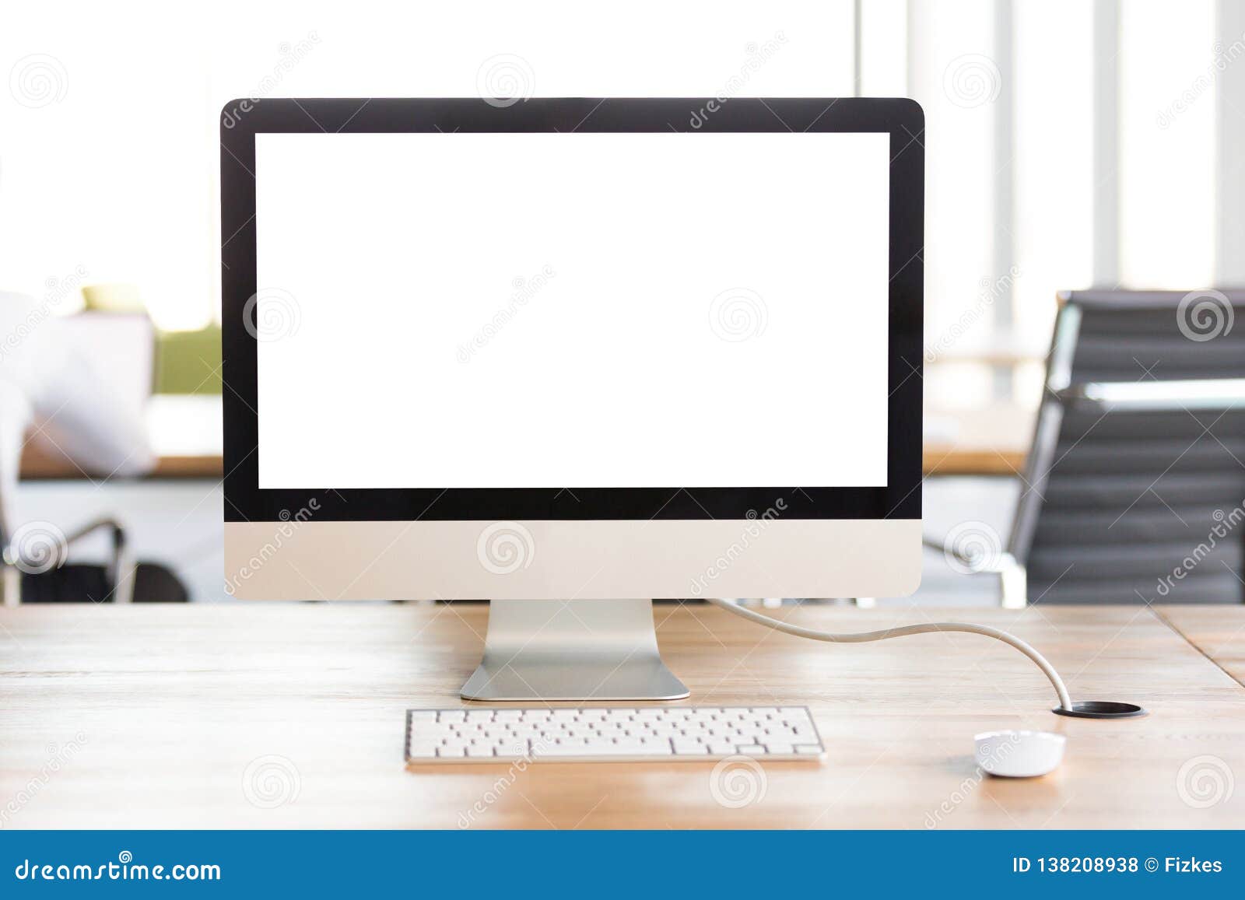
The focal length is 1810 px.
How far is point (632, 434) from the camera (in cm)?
133.9
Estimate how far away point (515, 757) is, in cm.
121.3
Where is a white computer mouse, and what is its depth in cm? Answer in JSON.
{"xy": [1018, 752], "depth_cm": 118.4}
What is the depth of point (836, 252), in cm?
133.7
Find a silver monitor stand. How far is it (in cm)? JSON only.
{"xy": [572, 653], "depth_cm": 138.6}
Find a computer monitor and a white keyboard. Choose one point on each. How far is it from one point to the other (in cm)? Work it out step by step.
Computer monitor: pixel (569, 362), depth ≈ 133.3 cm
White keyboard: pixel (611, 732), depth ≈ 124.6 cm
Gap in the image plane ≈ 26.1 cm
Depth gap = 133.3 - 124.6 = 8.7 cm
Total distance = √(gap in the image plane² + depth gap²) = √(26.1² + 8.7²) = 27.5 cm
